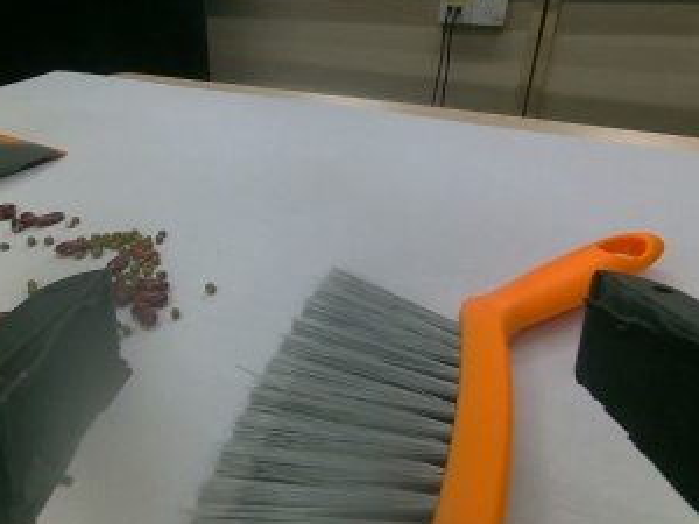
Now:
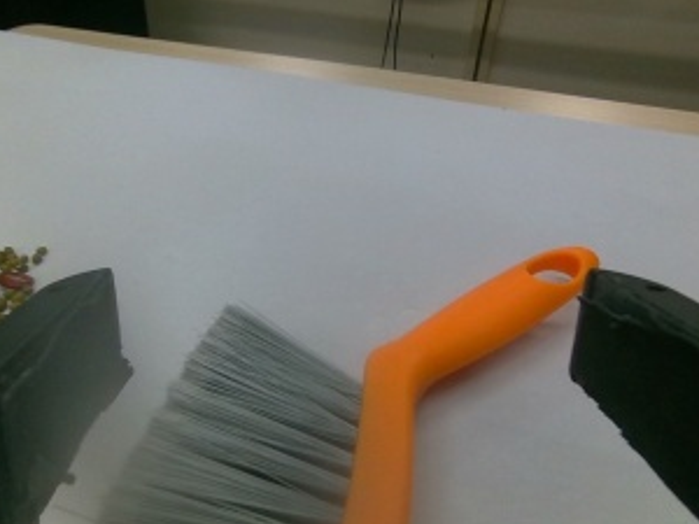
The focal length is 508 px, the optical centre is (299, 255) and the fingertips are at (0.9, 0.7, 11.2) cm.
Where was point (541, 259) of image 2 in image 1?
[612, 240]
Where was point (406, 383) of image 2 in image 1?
[500, 323]
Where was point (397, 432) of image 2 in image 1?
[495, 363]
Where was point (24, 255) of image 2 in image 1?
[148, 235]
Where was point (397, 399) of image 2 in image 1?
[493, 336]
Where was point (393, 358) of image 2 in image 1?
[486, 304]
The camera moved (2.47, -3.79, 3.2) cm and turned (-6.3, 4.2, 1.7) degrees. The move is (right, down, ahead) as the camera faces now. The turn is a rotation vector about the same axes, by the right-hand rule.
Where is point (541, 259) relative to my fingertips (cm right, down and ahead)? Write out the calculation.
In image 1: (612, 240)
Lens distortion: small
With the camera's turn undone = (612, 240) rotated by (6.3, -4.2, -1.7) degrees = (564, 177)
Disparity in y = 177 − 259 = -82 px
Pixels from centre = 177 − 255 = -78 px
Depth = (focal length × move down − pixels from centre × move ahead) ÷ disparity = (508 × (-3.79) − (-78) × 3.2) ÷ (-82) = (-1925.32 − (-249.6)) ÷ (-82) = -1675.72 ÷ (-82) = 20.4 cm
Right of the camera = (x − centre x) × depth ÷ focal length = (541 − 299) × 20.4 ÷ 508 = 9.7 cm
Down from the camera = (y − centre y) × depth ÷ focal length = (259 − 255) × 20.4 ÷ 508 = 0.2 cm
Offset = (right, down, depth) − fingertips = (9.7, 0.2, 20.4) − (0.9, 0.7, 11.2) = (8.8, -0.5, 9.2) cm
Between the fingers? no
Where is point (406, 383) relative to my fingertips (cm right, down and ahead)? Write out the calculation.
In image 1: (500, 323)
Lens distortion: small
With the camera's turn undone = (500, 323) rotated by (6.3, -4.2, -1.7) degrees = (458, 260)
Disparity in y = 260 − 383 = -123 px
Pixels from centre = 260 − 255 = 5 px
Depth = (focal length × move down − pixels from centre × move ahead) ÷ disparity = (508 × (-3.79) − 5 × 3.2) ÷ (-123) = (-1925.32 − 16) ÷ (-123) = -1941.32 ÷ (-123) = 15.8 cm
Right of the camera = (x − centre x) × depth ÷ focal length = (406 − 299) × 15.8 ÷ 508 = 3.3 cm
Down from the camera = (y − centre y) × depth ÷ focal length = (383 − 255) × 15.8 ÷ 508 = 4.0 cm
Offset = (right, down, depth) − fingertips = (3.3, 4.0, 15.8) − (0.9, 0.7, 11.2) = (2.4, 3.3, 4.6) cm
Between the fingers? no
